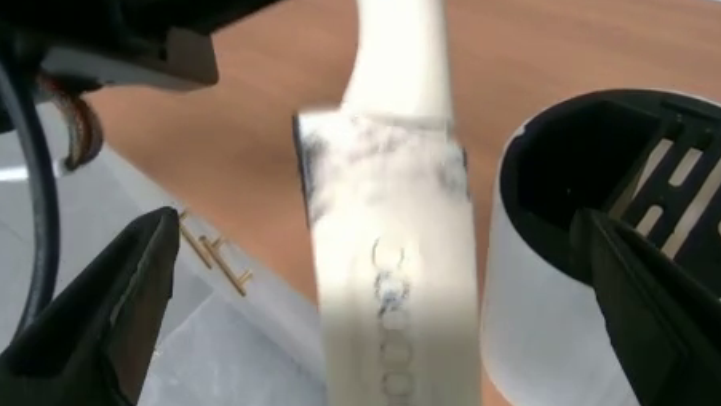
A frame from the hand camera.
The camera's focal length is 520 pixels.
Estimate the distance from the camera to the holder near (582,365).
The camera is separated from the holder near (582,365) by 0.30 meters.

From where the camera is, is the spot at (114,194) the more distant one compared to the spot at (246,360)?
no

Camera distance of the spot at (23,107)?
The spot at (23,107) has a depth from the camera of 0.15 meters.

